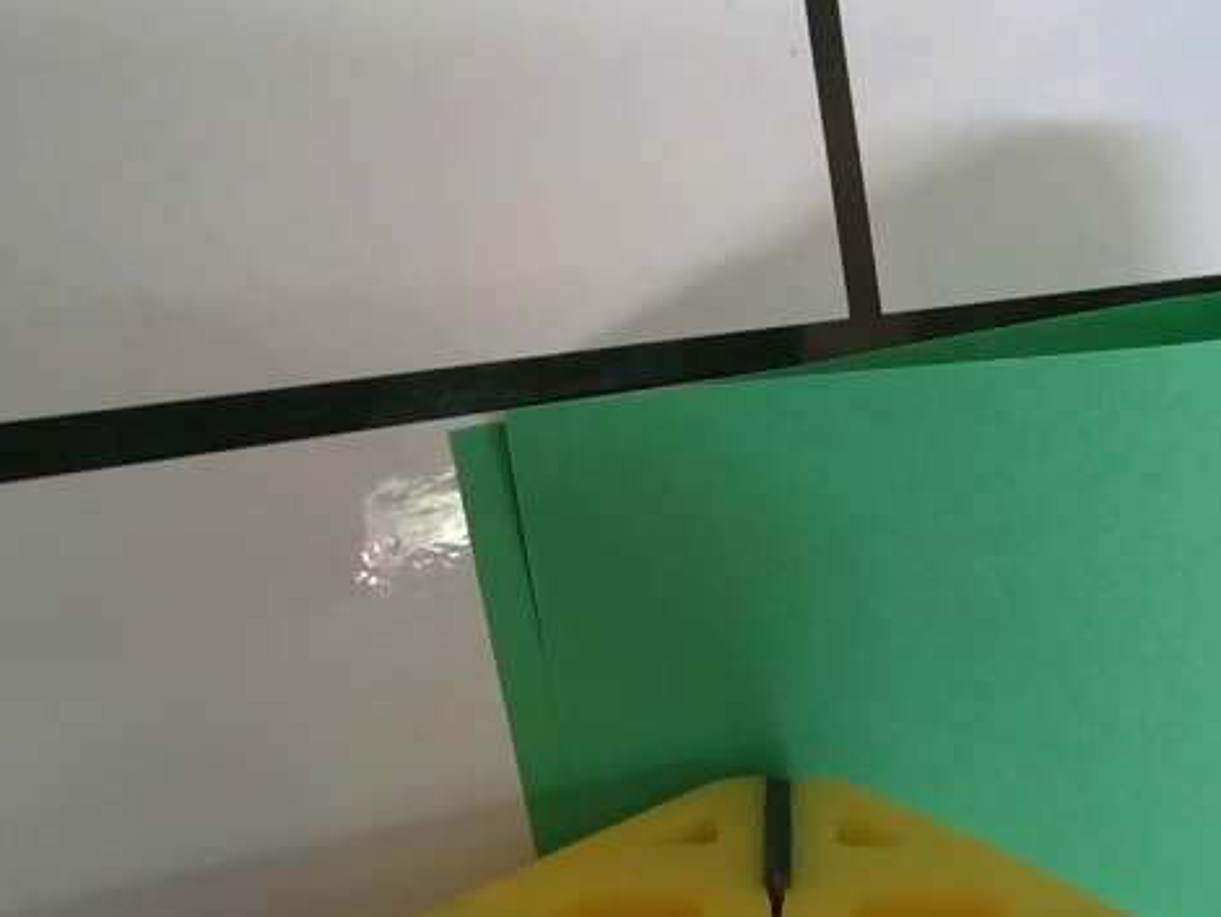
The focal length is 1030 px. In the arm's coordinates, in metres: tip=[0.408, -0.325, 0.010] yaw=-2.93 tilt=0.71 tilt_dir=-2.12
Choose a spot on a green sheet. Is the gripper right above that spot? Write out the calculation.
Green sheet: pixel (1030, 580)
Going straight down, the gripper lands at: (758, 822)
Gap right in the picture: about 0.022 m
Gap up in the picture: about 0.023 m
Picture right, in the arm's axes = (cos(yaw), sin(yaw)) = (cos(-2.93), sin(-2.93)) = (-0.978, -0.210)
Picture up, in the arm's axes = (-sin(yaw), cos(yaw)) = (0.210, -0.978)
Move = gap right * picture right + gap up * picture up = 0.022 * (-0.978, -0.210) + 0.023 * (0.210, -0.978) = (-0.017, -0.027) m
New position = tip + move = (0.408, -0.325) + (-0.017, -0.027) = (0.391, -0.352) m
Length of the move = sqrt((-0.017)^2 + (-0.027)^2) = 0.032 m
Lined up (within 0.02 m)? 0.032 >= 0.02, so no
